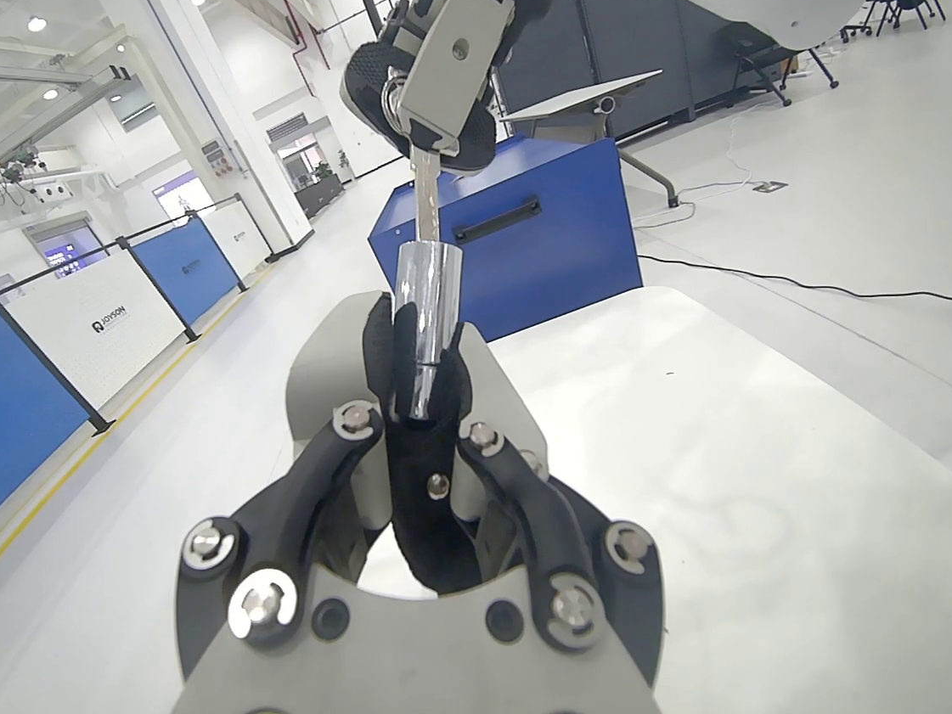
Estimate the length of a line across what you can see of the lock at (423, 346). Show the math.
Physical size ≈ 5.1 cm
Edge pixels: (419, 419), (430, 240)
Size in the image = √((430 - 419)² + (419 - 240)²) = 179 px
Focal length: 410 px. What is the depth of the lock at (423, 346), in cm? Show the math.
Depth = focal length × physical size / size in the image = 410 × 5.1 / 179 = 11.7 cm
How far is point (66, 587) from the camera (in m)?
1.523
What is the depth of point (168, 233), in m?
4.285
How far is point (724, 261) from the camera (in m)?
1.692
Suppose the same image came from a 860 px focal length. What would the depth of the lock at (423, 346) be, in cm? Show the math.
Depth = focal length × physical size / size in the image = 860 × 5.1 / 179 = 24.5 cm
